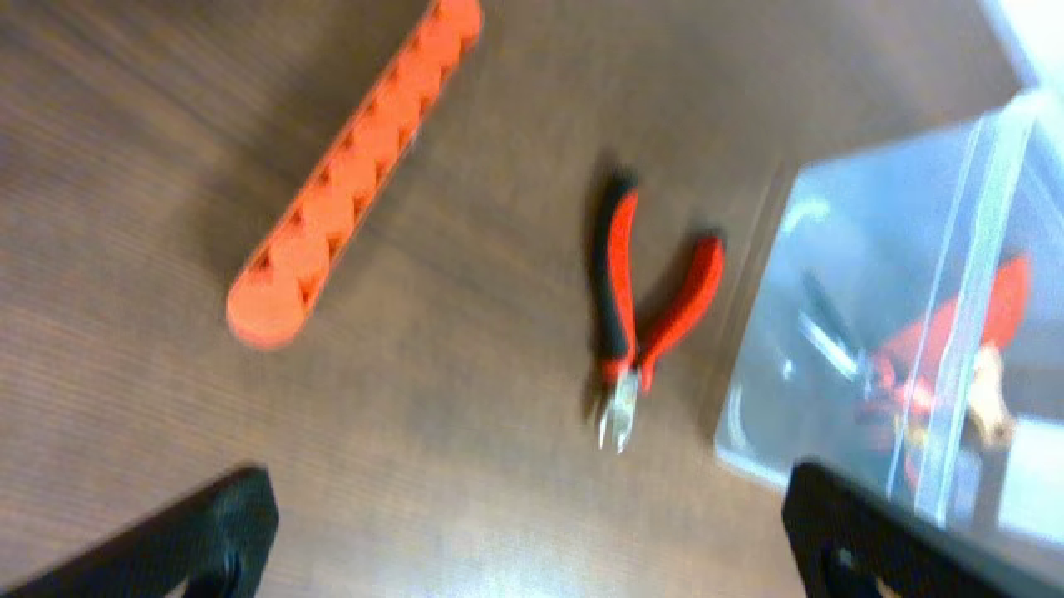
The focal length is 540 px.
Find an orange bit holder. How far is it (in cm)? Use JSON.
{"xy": [278, 284], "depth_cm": 14.4}
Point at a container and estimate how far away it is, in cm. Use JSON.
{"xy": [928, 381], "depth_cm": 18.1}
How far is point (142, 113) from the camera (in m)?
0.146
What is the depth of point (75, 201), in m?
0.139
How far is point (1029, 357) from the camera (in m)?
0.392
